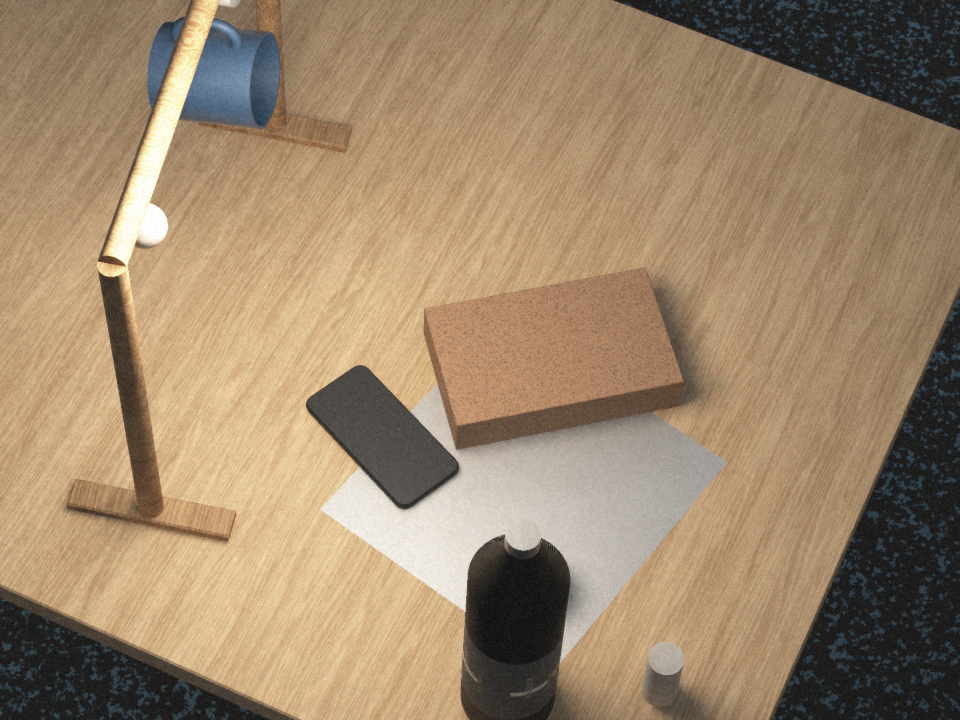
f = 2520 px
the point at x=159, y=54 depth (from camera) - 8 feet
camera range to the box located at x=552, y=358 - 8 feet
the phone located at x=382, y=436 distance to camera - 8 feet
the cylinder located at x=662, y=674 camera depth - 7 feet
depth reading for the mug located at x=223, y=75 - 7 feet
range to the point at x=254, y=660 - 8 feet
